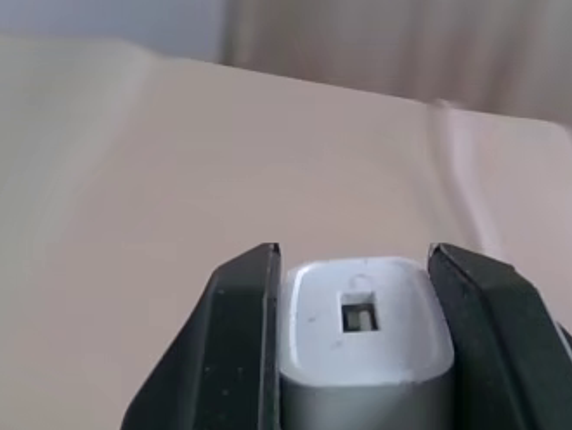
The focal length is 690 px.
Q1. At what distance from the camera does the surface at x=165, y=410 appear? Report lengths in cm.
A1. around 6.5 cm

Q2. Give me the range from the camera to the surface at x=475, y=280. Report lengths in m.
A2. around 0.081 m

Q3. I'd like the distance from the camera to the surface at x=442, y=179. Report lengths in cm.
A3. around 57.9 cm

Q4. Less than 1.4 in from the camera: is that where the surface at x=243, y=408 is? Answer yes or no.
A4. no

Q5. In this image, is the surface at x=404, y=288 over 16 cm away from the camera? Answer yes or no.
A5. no

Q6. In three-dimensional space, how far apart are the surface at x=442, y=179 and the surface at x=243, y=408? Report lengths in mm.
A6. around 536 mm

